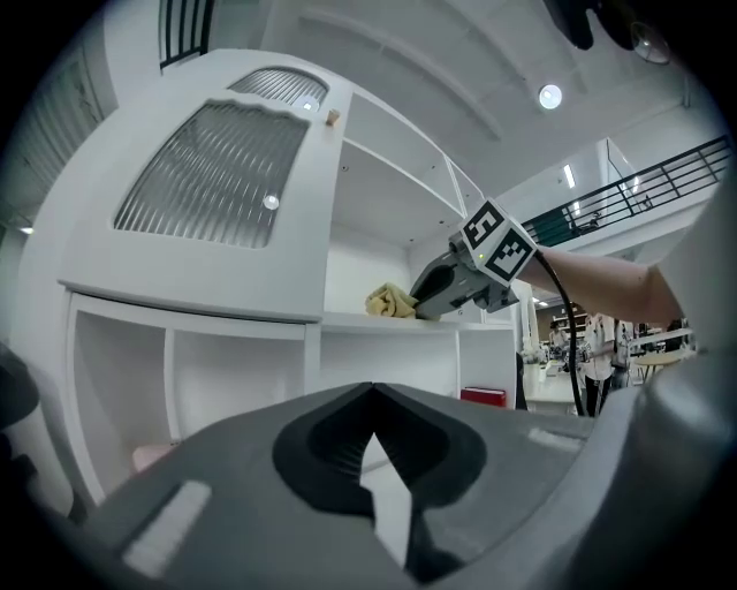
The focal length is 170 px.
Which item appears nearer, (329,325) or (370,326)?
(329,325)

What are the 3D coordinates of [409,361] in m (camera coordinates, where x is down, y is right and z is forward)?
(0.223, 0.132, 0.569)

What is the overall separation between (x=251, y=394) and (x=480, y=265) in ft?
1.581

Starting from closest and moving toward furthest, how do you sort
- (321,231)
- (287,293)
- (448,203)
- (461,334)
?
1. (287,293)
2. (321,231)
3. (448,203)
4. (461,334)

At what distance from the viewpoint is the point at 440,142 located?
2.484m

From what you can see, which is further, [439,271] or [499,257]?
[439,271]

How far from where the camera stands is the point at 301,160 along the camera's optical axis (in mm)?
178

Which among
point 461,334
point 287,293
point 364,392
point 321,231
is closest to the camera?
point 364,392

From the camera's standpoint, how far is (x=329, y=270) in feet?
1.497

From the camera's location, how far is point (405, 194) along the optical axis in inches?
14.87

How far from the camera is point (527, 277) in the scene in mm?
220

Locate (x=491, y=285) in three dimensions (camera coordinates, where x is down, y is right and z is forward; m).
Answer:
(-0.014, 0.151, 0.193)

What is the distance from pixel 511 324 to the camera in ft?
1.731

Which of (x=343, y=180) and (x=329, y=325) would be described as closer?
(x=329, y=325)

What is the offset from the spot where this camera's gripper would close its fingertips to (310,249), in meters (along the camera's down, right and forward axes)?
(-0.101, -0.069, 0.057)

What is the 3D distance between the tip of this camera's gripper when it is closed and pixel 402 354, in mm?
481

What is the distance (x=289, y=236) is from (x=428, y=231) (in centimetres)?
47.5

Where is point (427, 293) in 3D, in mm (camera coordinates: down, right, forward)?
(-5, 96, 285)

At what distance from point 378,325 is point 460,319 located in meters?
0.319

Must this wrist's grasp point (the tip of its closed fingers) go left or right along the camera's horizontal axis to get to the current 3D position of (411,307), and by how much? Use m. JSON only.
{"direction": "right", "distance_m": 0.054}

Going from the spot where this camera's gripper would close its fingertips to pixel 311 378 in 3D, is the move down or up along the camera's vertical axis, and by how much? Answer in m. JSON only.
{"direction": "down", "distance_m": 0.025}

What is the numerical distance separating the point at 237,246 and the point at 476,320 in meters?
0.478

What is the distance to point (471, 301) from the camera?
0.413 metres

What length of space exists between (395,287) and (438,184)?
516 mm

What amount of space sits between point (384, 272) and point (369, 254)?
0.077 meters

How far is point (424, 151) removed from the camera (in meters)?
0.509

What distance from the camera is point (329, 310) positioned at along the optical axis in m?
0.434
